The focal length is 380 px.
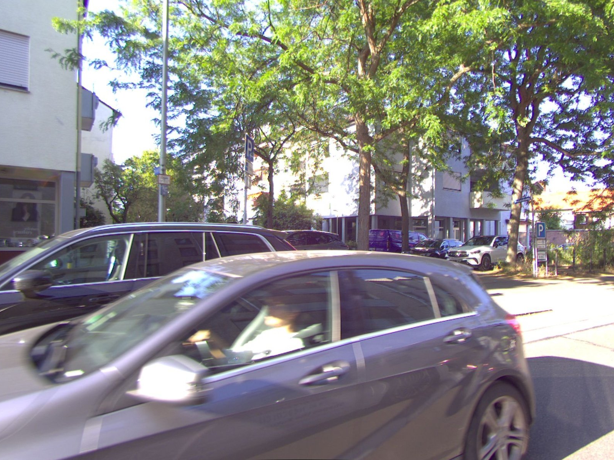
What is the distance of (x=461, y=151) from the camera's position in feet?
94.3

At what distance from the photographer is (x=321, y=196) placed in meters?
30.8

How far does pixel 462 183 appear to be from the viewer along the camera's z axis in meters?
28.8

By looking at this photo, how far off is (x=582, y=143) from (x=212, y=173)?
17.4 meters

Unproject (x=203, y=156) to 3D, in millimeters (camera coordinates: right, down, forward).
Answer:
(-2340, -1601, 8523)

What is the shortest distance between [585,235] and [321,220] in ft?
64.6

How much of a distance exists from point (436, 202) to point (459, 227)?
246 inches

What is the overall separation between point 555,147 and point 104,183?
26788 millimetres

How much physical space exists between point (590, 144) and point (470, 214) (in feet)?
44.0

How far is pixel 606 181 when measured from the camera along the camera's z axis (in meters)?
19.4

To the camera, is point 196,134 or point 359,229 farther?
point 359,229

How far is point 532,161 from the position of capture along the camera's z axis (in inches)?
806

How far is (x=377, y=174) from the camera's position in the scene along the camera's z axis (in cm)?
2194

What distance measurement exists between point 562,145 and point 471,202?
1166cm

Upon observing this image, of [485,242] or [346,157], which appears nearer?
[485,242]

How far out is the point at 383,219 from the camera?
3034cm

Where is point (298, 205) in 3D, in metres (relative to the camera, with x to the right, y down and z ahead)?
(-0.67, -1.82, 29.68)

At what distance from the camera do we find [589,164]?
18.8 metres

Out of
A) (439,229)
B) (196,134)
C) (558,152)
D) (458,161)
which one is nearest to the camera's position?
(196,134)

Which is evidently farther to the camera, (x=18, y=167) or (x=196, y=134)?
(x=18, y=167)

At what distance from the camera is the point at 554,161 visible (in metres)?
18.2

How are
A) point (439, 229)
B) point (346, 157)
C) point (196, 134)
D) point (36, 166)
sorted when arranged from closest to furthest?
point (196, 134), point (36, 166), point (346, 157), point (439, 229)

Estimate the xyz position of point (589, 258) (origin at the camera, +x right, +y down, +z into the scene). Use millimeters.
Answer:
(14184, 1384, 19006)
